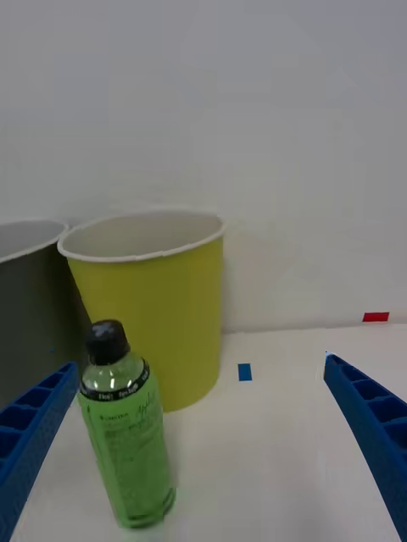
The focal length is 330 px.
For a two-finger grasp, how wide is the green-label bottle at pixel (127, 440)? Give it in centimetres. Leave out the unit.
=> 6.1
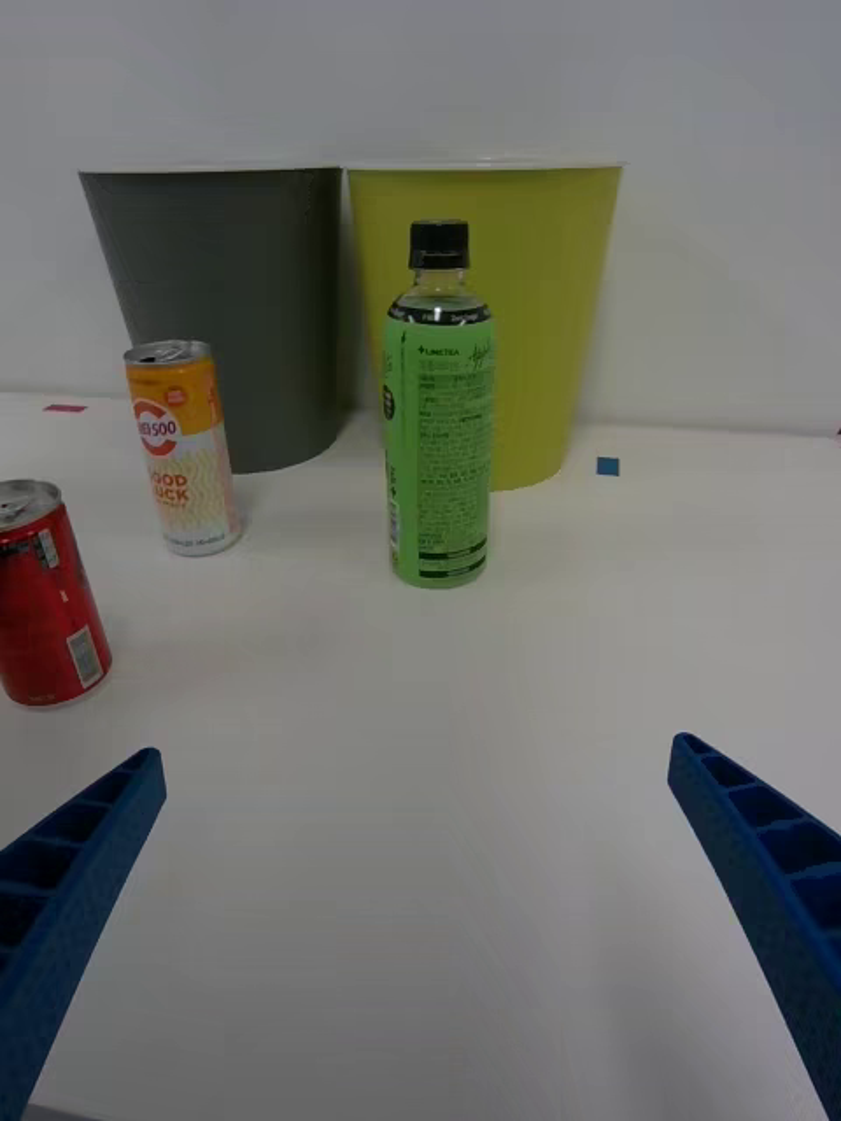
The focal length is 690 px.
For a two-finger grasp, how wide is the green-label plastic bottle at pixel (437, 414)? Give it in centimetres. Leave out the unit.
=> 6.2
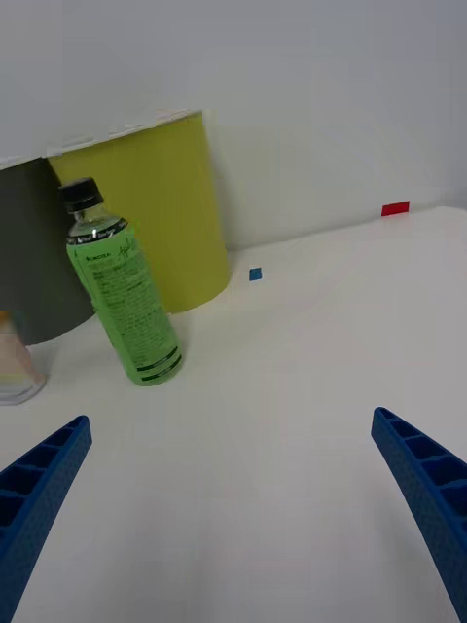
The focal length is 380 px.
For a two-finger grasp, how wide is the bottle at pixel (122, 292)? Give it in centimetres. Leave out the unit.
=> 6.2
